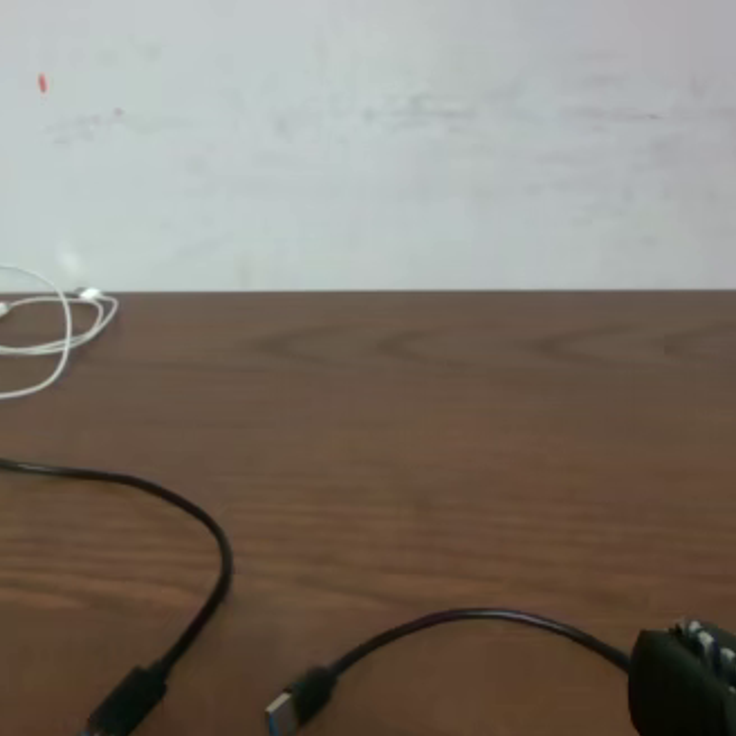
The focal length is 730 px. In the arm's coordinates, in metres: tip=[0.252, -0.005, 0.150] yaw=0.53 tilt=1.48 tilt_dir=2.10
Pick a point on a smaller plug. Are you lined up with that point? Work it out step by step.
Smaller plug: at (301, 698)
Where the gripper would land if lowered straight down: below the picture
Gap right in the picture ≈ -0.003 m
Gap up in the picture ≈ 0.110 m
Picture right, in the arm's axes = (cos(yaw), sin(yaw)) = (cos(0.53), sin(0.53)) = (0.863, 0.506)
Picture up, in the arm's axes = (-sin(yaw), cos(yaw)) = (-0.506, 0.863)
Move = gap right * picture right + gap up * picture up = -0.003 * (0.863, 0.506) + 0.110 * (-0.506, 0.863) = (-0.058, 0.093) m
New position = tip + move = (0.252, -0.005) + (-0.058, 0.093) = (0.194, 0.088) m
Length of the move = sqrt((-0.058)^2 + 0.093^2) = 0.110 m
Lined up (within 0.02 m)? 0.110 >= 0.02, so no
